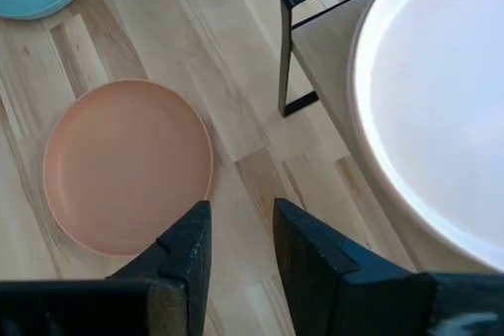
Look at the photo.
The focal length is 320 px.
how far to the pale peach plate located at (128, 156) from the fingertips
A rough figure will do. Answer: 27 cm.
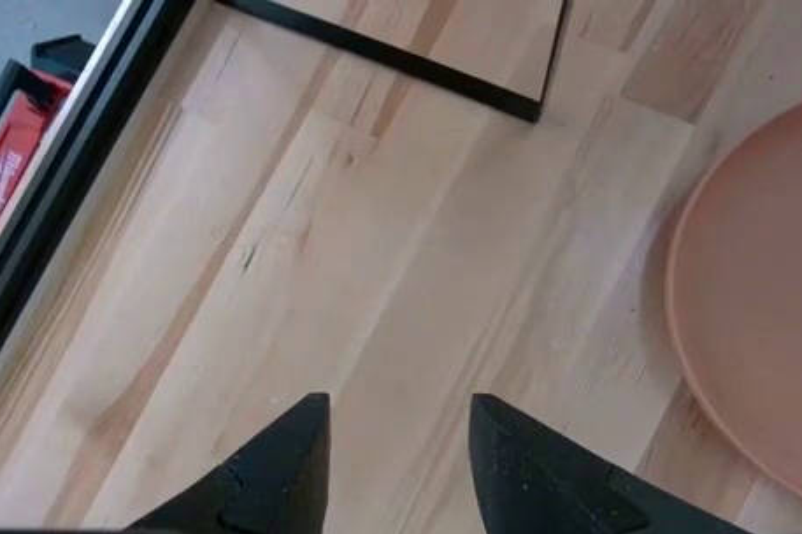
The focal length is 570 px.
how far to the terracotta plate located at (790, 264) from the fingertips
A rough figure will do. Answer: 24 cm.
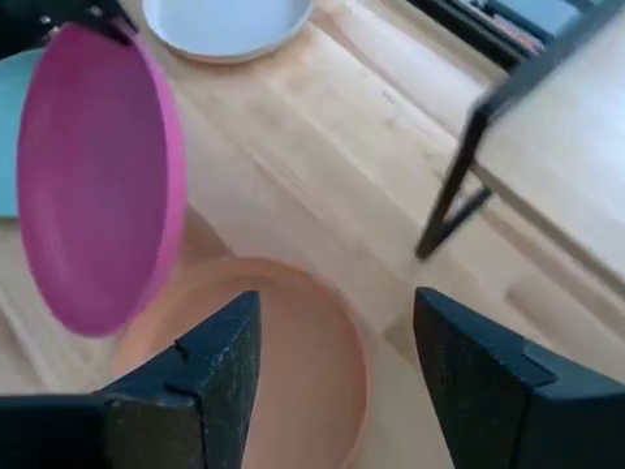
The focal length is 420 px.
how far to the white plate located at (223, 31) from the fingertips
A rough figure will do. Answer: 43 cm.
